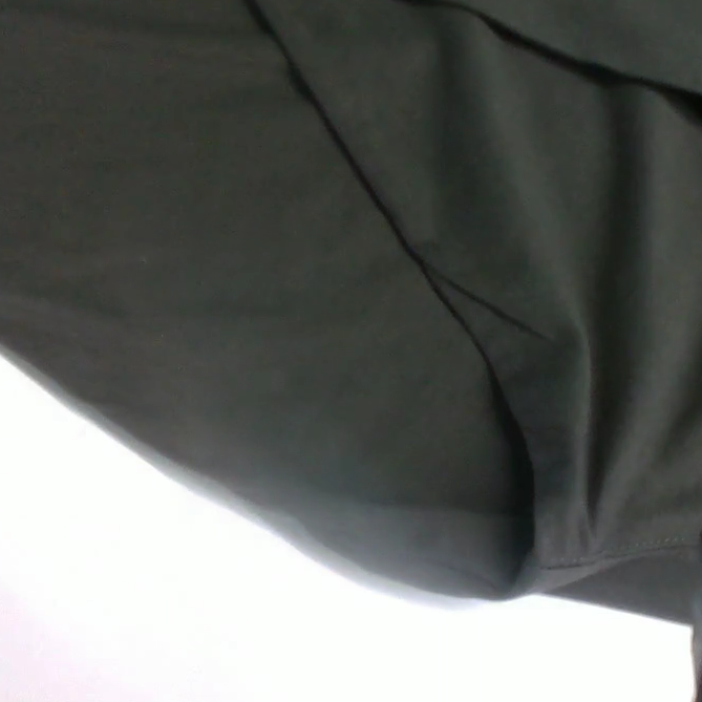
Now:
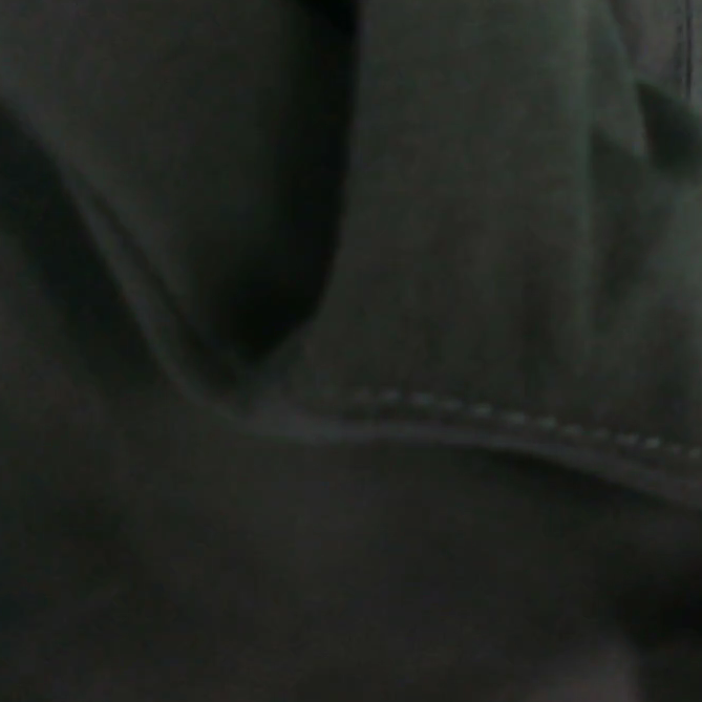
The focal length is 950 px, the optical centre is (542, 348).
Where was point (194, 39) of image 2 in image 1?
out of view
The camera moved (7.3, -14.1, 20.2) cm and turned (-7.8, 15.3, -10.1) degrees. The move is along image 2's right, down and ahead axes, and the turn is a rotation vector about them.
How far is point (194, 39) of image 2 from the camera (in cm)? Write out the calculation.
In image 1: out of view, so can't triangulate
Estimated depth ~ 13.9 cm
